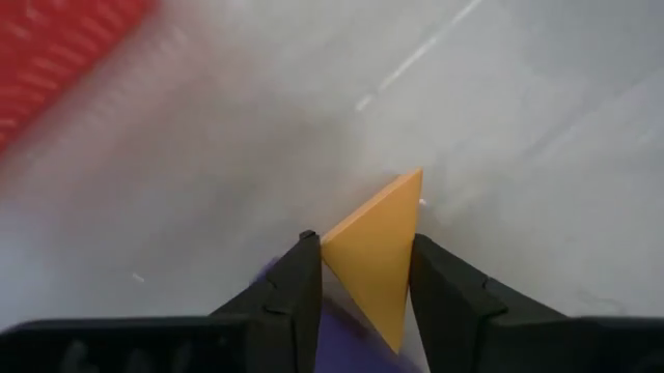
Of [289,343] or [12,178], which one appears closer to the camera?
[289,343]

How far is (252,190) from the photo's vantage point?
137mm

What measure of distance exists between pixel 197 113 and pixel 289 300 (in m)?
0.104

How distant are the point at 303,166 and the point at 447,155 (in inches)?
2.33

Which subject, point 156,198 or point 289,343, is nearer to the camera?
point 289,343

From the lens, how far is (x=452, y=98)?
13.8cm

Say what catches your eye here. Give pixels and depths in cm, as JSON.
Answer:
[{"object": "orange wedge", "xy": [379, 254], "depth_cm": 10.2}]

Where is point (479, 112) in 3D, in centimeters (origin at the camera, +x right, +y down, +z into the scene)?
(6.0, -3.2, 13.8)

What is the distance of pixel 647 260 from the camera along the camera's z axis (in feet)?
0.444

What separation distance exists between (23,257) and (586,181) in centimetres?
23.4

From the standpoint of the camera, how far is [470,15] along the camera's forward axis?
139 mm

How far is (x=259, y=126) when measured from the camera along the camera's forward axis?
0.454 ft

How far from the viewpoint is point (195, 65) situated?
0.457 feet

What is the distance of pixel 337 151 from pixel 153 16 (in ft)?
0.316

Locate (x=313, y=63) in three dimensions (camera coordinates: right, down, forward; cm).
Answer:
(-0.9, -5.2, 13.9)

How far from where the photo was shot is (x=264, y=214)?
137mm

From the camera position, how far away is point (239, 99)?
0.139 meters
